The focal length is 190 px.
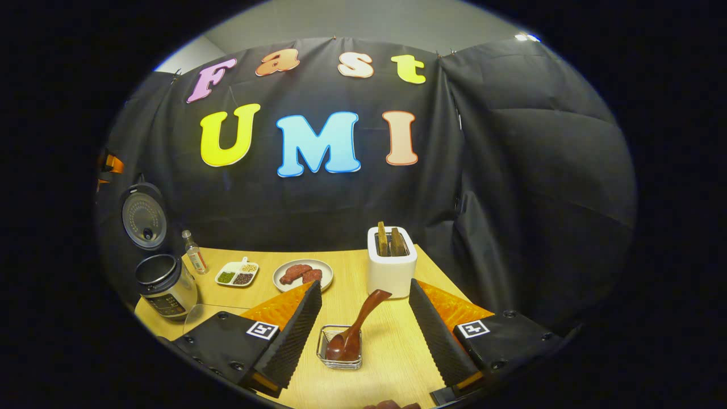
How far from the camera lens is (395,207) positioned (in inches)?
32.98

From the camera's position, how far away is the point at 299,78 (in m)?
0.582

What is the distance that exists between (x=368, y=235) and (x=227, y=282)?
52.3 centimetres

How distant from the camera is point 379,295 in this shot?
0.872ft

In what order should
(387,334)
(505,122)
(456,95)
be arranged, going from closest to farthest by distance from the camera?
1. (387,334)
2. (505,122)
3. (456,95)

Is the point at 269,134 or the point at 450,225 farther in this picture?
the point at 450,225

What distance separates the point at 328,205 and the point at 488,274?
824 mm

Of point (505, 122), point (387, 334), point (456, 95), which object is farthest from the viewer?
point (456, 95)

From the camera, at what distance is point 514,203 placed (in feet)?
1.918

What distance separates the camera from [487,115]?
2.035 feet

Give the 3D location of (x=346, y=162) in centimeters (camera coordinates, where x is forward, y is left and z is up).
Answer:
(73.9, 8.0, 22.4)

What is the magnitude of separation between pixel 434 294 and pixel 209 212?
36.53 inches

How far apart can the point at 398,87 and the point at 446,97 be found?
0.302 metres

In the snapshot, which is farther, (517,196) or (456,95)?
(456,95)

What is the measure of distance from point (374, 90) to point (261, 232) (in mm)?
917

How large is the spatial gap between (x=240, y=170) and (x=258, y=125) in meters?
0.228

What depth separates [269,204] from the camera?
69.4 cm

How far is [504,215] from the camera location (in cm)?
63.7

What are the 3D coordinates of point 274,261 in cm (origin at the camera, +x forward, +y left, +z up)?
(61.8, 35.6, -23.2)

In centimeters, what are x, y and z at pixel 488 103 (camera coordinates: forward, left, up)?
(58.6, -61.2, 59.6)

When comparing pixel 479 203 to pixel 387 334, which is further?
pixel 479 203

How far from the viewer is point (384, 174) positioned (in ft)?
2.605

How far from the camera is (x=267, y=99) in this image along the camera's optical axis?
57.0cm
